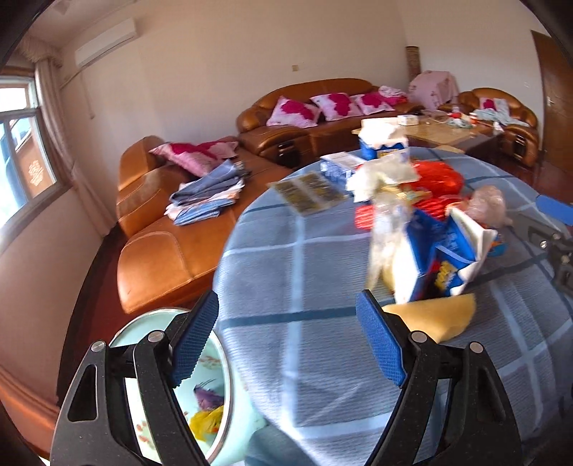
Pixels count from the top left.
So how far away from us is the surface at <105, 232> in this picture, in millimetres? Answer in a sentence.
The distance from the camera to the surface at <105, 232> is 1896 mm.
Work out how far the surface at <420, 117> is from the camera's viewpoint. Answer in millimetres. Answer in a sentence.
In camera coordinates, the surface at <420, 117> has a depth of 1406 mm.
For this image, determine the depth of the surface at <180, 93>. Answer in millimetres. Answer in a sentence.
From the viewpoint of this photo, the surface at <180, 93> is 1905 mm away.
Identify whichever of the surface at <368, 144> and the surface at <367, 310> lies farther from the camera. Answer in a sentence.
As for the surface at <368, 144> and the surface at <367, 310>, the farther away is the surface at <368, 144>.
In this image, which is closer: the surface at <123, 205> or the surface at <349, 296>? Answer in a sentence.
Depth-wise, of the surface at <123, 205> and the surface at <349, 296>, the nearer is the surface at <349, 296>.
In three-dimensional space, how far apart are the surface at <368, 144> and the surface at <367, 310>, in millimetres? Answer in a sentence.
The distance from the surface at <368, 144> to the surface at <367, 310> is 320 mm.
